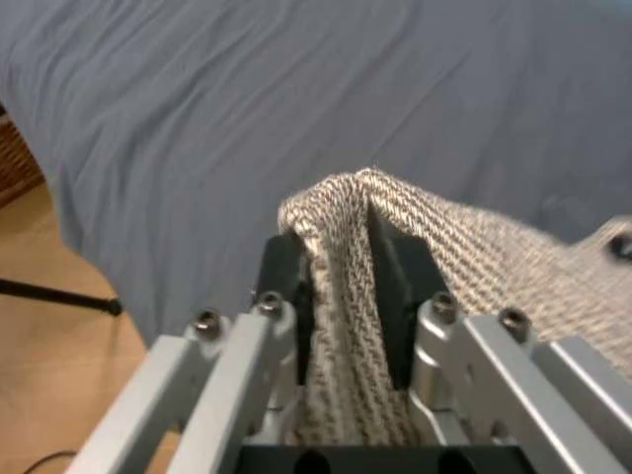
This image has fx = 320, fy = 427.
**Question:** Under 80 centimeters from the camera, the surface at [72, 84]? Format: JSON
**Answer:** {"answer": true}

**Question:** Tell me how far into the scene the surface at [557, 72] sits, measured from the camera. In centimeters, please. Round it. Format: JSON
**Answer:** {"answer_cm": 31}

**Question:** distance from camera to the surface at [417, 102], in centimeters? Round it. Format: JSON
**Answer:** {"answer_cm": 31}

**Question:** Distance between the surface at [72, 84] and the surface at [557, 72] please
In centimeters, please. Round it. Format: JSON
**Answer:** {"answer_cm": 55}

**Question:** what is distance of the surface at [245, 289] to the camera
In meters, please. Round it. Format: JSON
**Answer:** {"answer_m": 0.26}

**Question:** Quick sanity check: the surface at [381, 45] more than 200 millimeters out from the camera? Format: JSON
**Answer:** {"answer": true}

